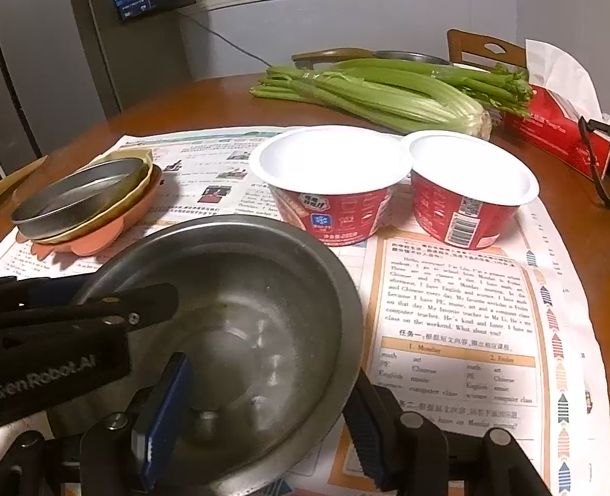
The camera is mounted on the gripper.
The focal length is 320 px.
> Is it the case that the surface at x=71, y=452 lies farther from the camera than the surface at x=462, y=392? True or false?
false
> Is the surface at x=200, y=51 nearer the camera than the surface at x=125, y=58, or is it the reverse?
the surface at x=125, y=58
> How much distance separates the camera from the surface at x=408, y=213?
23.9 centimetres
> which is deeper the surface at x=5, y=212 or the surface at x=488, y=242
the surface at x=5, y=212
